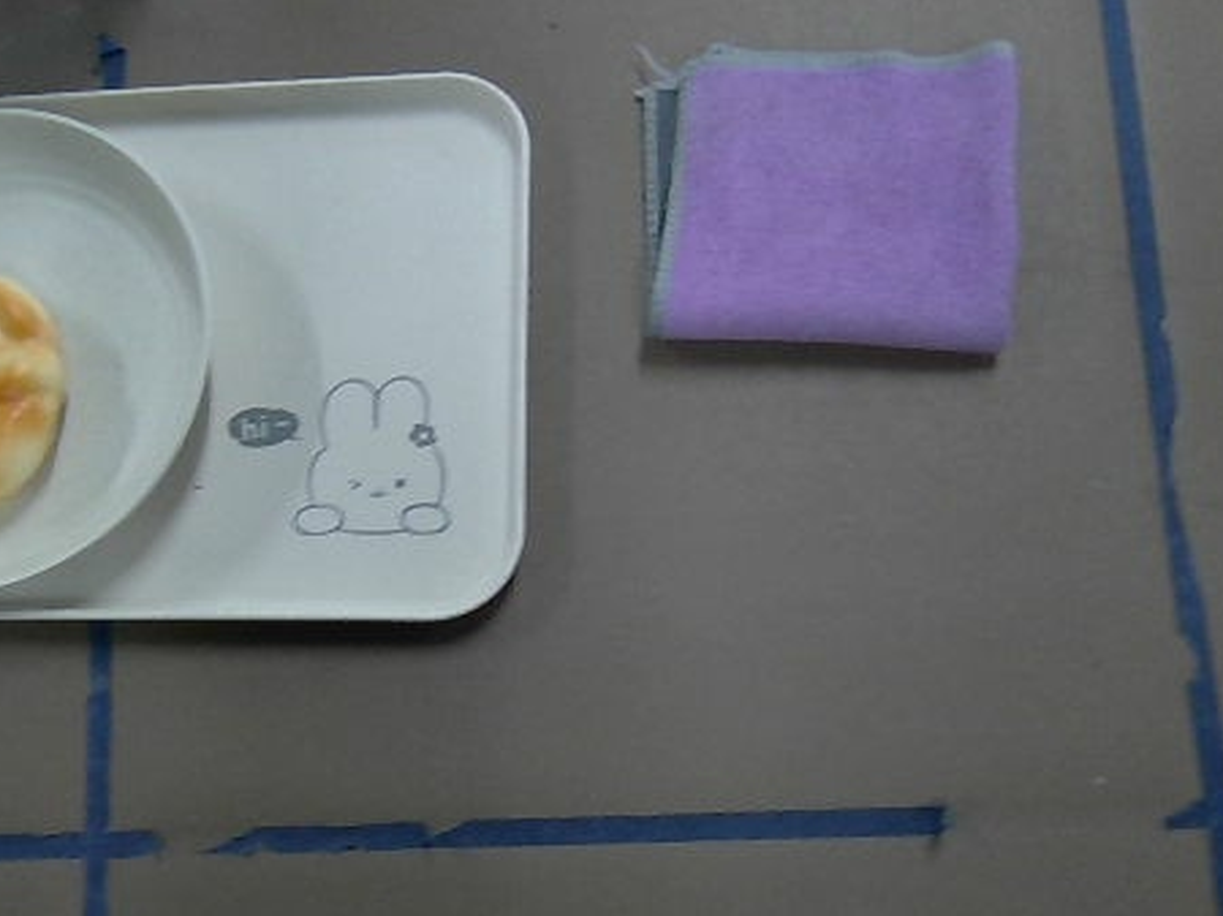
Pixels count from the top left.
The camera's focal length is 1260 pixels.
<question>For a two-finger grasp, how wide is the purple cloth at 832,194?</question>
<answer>Something like 13.4 centimeters.</answer>
